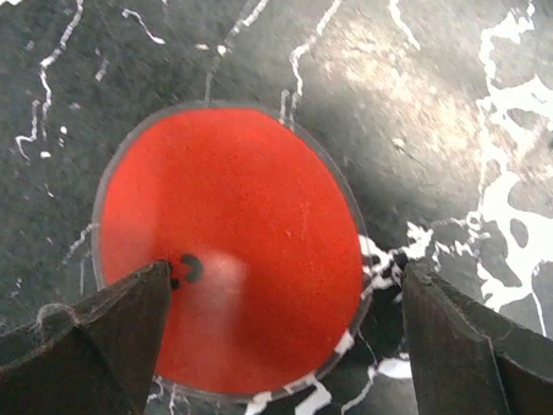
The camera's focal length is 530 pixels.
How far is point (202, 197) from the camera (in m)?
0.149
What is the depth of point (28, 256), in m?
0.157
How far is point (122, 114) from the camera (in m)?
0.149
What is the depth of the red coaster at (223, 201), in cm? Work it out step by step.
True span ≈ 8.6 cm
Edges: (224, 106), (232, 395)
Span in pixels = √((232 - 224)² + (395 - 106)²) = 289 px
Depth = focal length · true span / span in pixels = 530 · 8.6 / 289 = 15.8 cm
